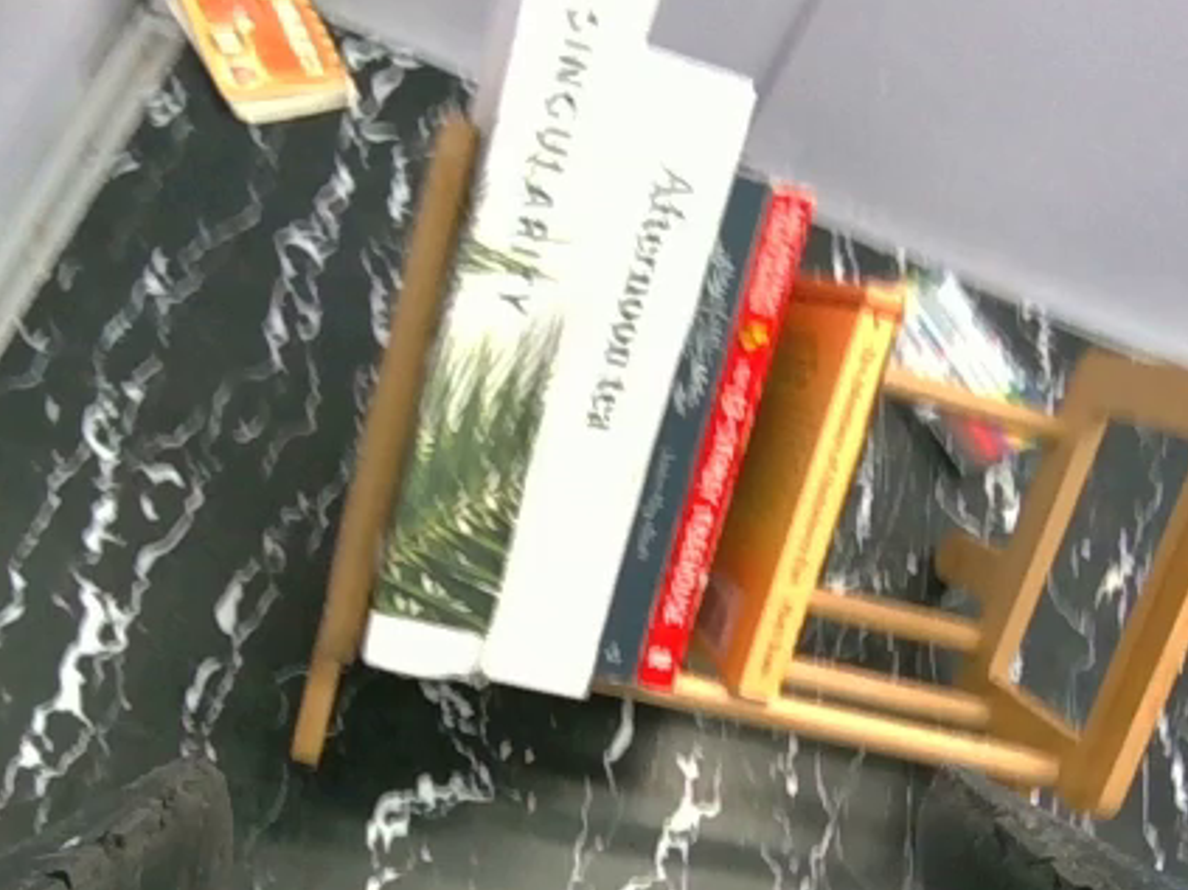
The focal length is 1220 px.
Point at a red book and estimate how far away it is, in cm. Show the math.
Position in the image: (793, 203)
Opposite edges: (651, 689), (797, 188)
Span in pixels = sqrt((797 - 651)^2 + (689 - 188)^2) = 522 px
Real span ≈ 19.7 cm
Distance from the camera = focal length * real span / span in pixels = 1220 * 19.7 / 522 = 46.0 cm
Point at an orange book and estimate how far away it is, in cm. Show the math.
Position in the image: (841, 315)
Opposite edges: (733, 691), (852, 284)
Span in pixels = sqrt((852 - 733)^2 + (691 - 284)^2) = 424 px
Real span ≈ 17.4 cm
Distance from the camera = focal length * real span / span in pixels = 1220 * 17.4 / 424 = 50.1 cm
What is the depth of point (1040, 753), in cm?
57.0
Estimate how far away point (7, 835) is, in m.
0.495
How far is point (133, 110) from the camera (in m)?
0.684
